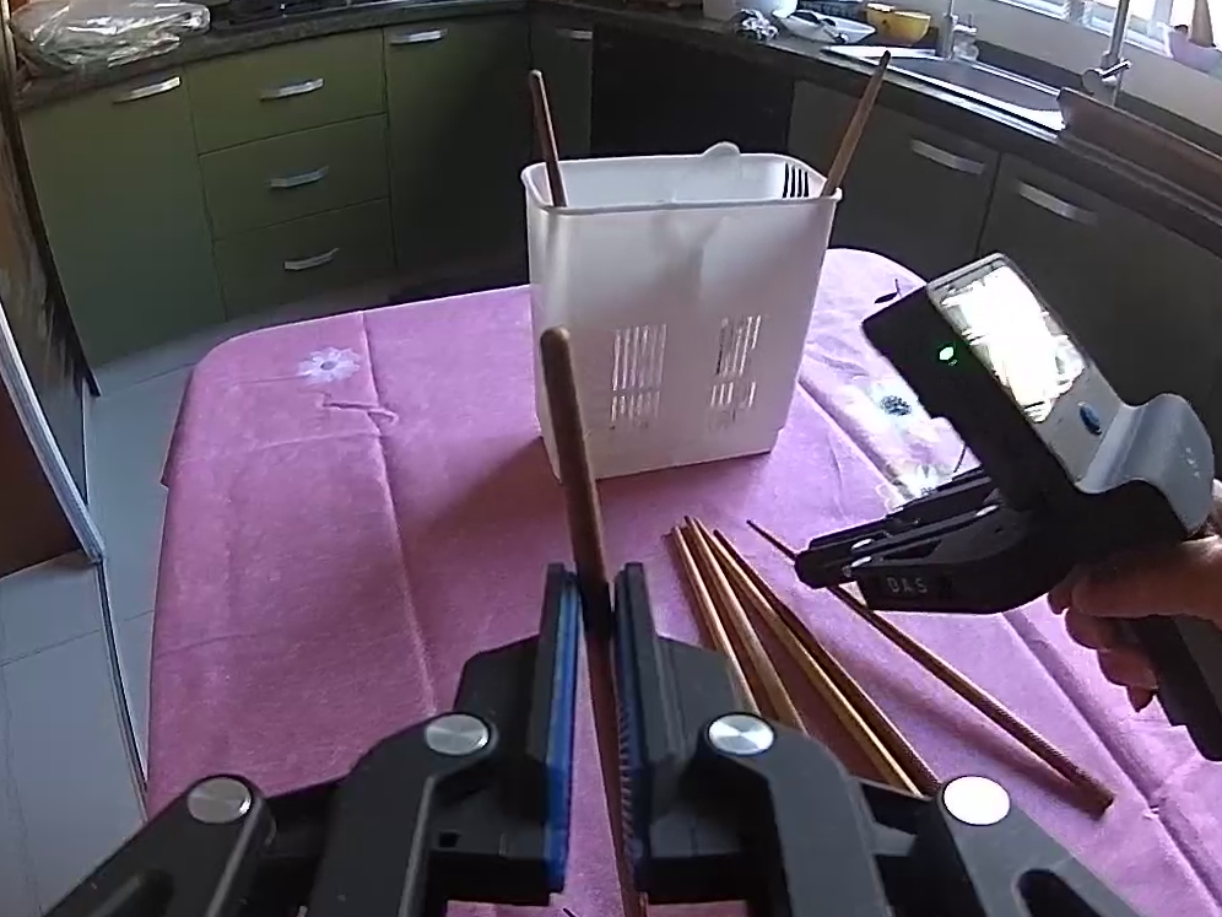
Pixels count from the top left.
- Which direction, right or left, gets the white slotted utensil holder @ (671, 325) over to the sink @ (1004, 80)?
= right
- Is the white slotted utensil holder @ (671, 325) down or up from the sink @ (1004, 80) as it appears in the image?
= down
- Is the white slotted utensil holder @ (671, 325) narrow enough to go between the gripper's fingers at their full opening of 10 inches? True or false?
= true
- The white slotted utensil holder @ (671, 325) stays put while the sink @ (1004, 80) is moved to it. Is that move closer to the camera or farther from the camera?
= closer
